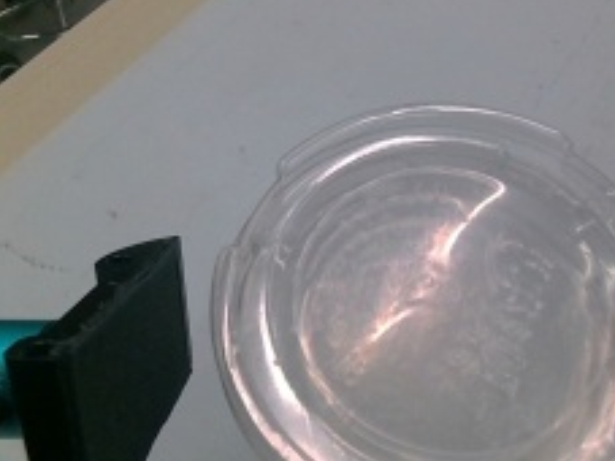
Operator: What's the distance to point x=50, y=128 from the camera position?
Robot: About 13.0 inches
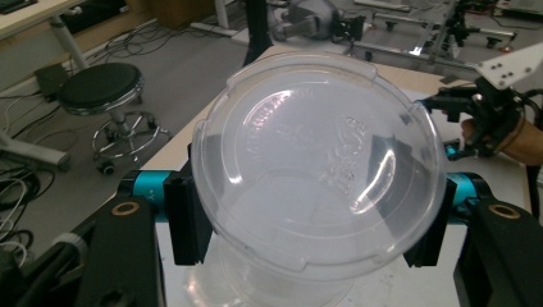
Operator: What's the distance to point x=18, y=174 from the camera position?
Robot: About 52.8 inches
